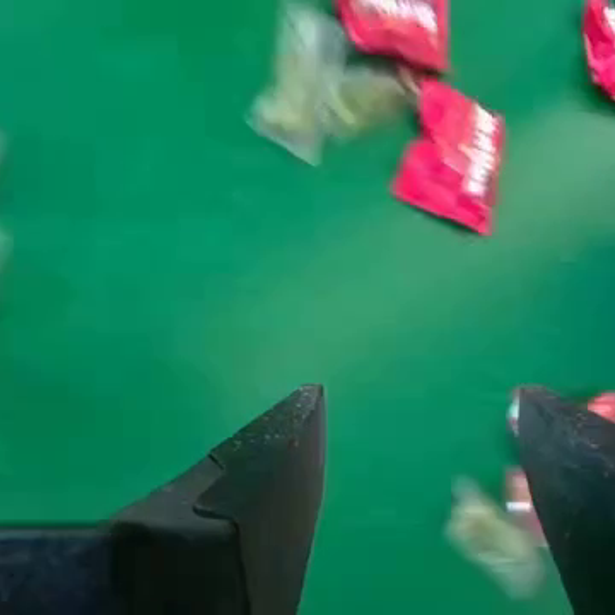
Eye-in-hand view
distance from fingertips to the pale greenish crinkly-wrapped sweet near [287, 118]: 22.7 centimetres
